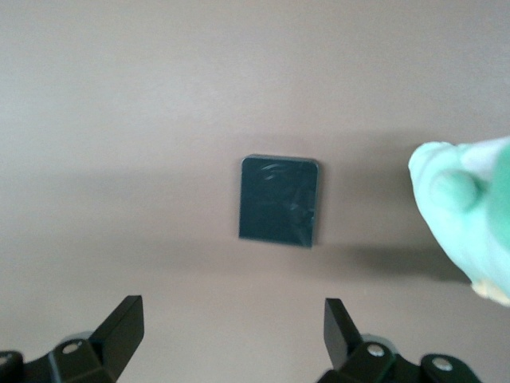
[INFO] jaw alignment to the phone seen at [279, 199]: right 3.3cm / up 3.7cm
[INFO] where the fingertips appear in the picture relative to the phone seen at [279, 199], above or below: below
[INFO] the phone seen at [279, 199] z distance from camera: 29.5cm
